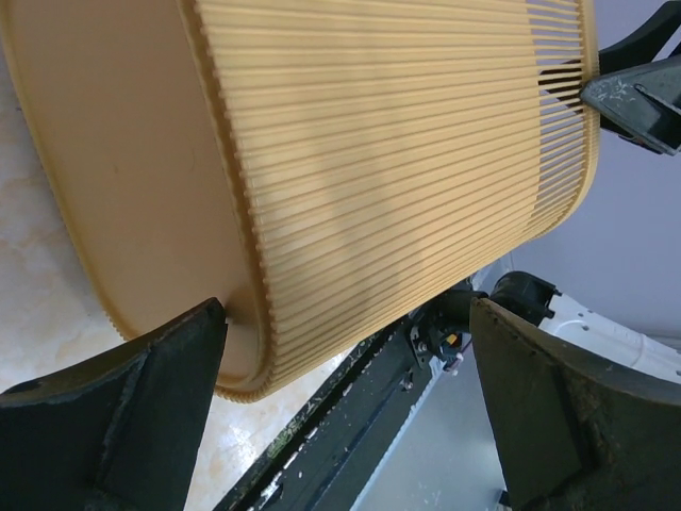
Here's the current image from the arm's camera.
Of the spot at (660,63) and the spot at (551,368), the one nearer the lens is the spot at (551,368).
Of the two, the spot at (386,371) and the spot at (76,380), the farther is the spot at (386,371).
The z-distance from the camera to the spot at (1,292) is 0.23 metres.
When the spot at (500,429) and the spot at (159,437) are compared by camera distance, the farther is the spot at (500,429).
